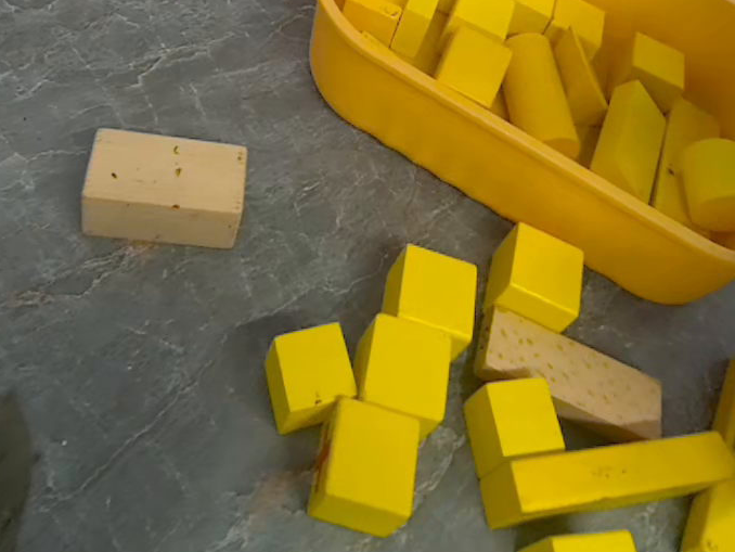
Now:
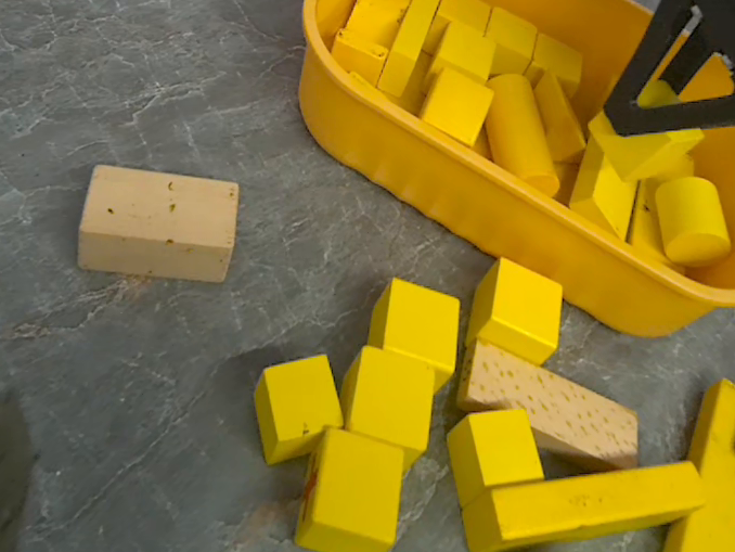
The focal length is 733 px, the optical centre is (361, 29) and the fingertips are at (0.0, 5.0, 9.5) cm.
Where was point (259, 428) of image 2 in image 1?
[270, 397]
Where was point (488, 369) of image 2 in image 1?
[506, 336]
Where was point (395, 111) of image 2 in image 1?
[409, 71]
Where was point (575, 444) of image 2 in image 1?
[596, 412]
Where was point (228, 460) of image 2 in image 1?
[238, 429]
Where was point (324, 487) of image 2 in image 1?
[338, 457]
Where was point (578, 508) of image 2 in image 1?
[600, 479]
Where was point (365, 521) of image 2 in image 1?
[380, 492]
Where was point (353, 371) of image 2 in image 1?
[367, 339]
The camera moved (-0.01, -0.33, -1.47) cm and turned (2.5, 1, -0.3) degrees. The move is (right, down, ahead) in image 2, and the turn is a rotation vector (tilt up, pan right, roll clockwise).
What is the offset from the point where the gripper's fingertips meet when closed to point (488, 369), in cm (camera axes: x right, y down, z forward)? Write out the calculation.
Match in image 1: (506, 336)
Lens distortion: small
Without the rotation = (506, 336) rotated by (-2.5, -1, 0.3) degrees = (494, 374)
Shift in x = 494 − 488 = 6 px, too small to triangulate
Depth ≈ 30.7 cm
Right of the camera ≈ 5.3 cm
Down from the camera ≈ 13.3 cm
From the fingertips = (right, down, depth) − fingertips = (5.3, 13.3, 30.7) − (0.0, 5.0, 9.5) = (5.3, 8.3, 21.2) cm
Would closing now pinch that exact spot? no
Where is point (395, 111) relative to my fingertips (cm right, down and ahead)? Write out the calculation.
Match in image 1: (409, 71)
Lens distortion: small
Without the rotation = (409, 71) rotated by (-2.5, -1, 0.3) degrees = (396, 103)
Shift in y = 103 − 111 = -8 px, too small to triangulate
Depth ≈ 31.6 cm
Right of the camera ≈ 1.4 cm
Down from the camera ≈ 3.3 cm
From the fingertips = (right, down, depth) − fingertips = (1.4, 3.3, 31.6) − (0.0, 5.0, 9.5) = (1.4, -1.7, 22.1) cm
Would closing now pinch that exact spot? no
